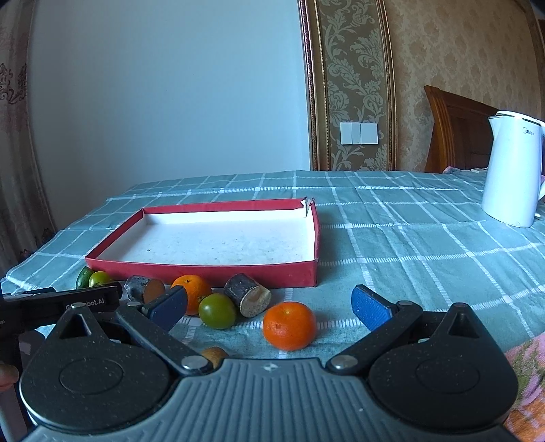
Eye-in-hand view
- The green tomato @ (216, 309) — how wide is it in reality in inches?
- 1.3 inches
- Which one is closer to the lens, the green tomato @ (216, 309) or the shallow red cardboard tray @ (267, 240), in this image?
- The green tomato
